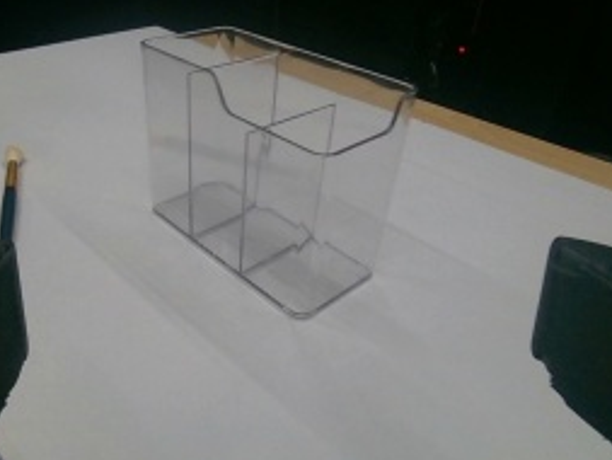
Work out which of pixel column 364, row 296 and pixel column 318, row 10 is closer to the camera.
pixel column 364, row 296

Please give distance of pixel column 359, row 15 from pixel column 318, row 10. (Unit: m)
0.130 m

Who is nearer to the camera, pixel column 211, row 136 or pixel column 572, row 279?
pixel column 572, row 279

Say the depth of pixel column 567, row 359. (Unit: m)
0.086 m

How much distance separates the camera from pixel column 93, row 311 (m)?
0.238 m

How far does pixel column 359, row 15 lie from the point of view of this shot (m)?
1.617 m

